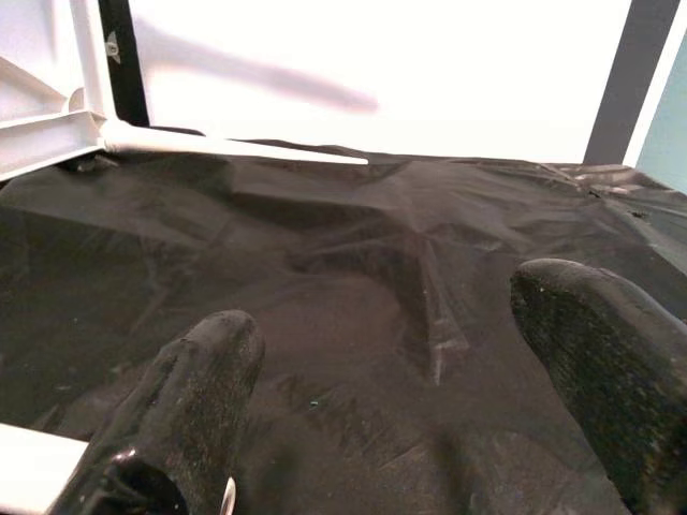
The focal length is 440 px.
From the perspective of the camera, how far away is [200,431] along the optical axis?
6.9 centimetres

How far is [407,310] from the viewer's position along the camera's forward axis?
24.5cm

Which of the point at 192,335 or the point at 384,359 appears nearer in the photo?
the point at 192,335

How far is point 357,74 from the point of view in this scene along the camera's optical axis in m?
0.615

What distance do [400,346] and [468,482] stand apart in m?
0.073

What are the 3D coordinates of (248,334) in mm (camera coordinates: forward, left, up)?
(90, 20, -17)

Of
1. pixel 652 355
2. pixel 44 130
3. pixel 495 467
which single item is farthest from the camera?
pixel 44 130

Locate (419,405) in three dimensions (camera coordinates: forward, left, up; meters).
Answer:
(0.200, -0.034, -0.070)

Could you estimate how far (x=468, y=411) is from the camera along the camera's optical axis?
19.9 cm

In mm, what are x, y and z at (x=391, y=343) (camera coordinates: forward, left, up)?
(229, -24, -48)

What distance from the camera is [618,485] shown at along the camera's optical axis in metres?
0.068

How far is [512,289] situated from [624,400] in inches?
1.45

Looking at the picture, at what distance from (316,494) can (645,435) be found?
0.131 meters

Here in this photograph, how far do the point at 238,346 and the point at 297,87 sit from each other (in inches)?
23.61

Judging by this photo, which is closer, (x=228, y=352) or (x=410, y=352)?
(x=228, y=352)

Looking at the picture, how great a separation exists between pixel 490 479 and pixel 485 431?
0.021 meters

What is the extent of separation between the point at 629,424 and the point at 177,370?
0.231 ft

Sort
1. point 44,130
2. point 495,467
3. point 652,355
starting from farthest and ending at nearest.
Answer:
point 44,130, point 495,467, point 652,355

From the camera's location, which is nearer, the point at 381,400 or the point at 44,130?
the point at 381,400

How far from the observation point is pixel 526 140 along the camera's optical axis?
635 mm

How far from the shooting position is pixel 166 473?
0.197ft

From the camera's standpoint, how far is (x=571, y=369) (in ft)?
0.260

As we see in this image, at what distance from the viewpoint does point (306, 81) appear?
0.620 m
